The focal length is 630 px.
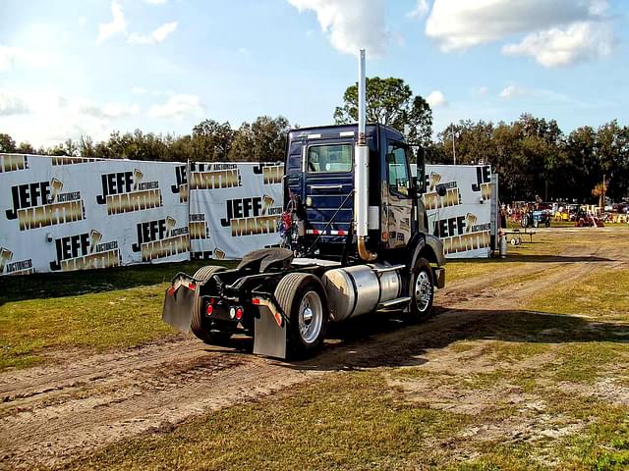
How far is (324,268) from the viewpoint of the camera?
9.19m

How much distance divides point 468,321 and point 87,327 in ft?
20.5

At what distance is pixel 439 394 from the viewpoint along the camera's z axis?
654cm

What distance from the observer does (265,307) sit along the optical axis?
7.56 metres

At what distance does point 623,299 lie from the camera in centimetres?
1319

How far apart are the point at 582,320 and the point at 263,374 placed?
20.9 ft

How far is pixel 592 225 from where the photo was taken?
48.7 metres

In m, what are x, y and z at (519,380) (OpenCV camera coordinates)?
(2.31, 1.63, 7.14)

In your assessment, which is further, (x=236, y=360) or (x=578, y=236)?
(x=578, y=236)

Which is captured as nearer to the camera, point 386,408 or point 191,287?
point 386,408

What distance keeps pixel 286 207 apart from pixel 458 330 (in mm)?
3372

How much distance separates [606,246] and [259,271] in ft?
79.3

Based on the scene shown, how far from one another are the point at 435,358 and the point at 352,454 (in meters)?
3.54

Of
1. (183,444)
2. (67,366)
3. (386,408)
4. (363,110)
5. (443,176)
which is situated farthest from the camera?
(443,176)

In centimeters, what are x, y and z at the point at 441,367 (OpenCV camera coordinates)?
(155, 161, 772)

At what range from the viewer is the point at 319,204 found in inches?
389

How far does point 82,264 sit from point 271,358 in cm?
1142

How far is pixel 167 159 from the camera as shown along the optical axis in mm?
52969

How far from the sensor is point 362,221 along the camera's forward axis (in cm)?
924

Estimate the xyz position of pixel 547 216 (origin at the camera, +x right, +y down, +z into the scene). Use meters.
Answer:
(17.87, -1.47, 48.59)

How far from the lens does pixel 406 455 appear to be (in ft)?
16.1

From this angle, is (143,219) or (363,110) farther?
(143,219)

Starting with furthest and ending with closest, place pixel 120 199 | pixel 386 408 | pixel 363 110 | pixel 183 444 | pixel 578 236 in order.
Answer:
1. pixel 578 236
2. pixel 120 199
3. pixel 363 110
4. pixel 386 408
5. pixel 183 444
